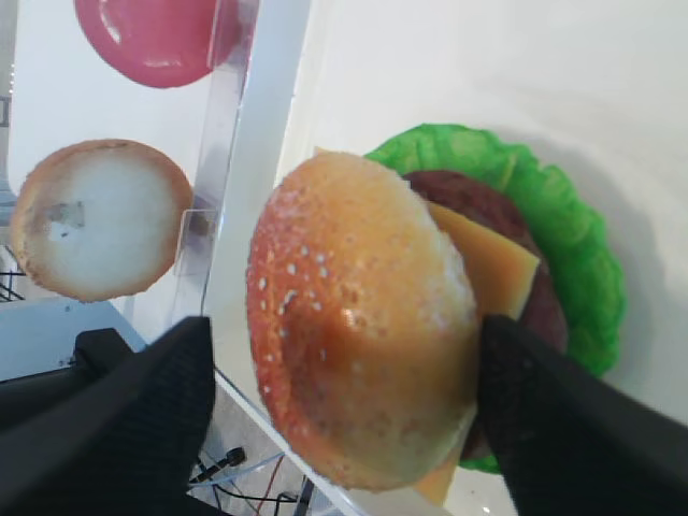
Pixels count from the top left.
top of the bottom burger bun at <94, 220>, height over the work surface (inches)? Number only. 4.0
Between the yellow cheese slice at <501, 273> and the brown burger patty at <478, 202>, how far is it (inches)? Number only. 0.9
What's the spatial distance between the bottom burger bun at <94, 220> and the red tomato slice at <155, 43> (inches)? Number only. 3.9
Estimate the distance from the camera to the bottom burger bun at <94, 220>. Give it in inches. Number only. 11.2
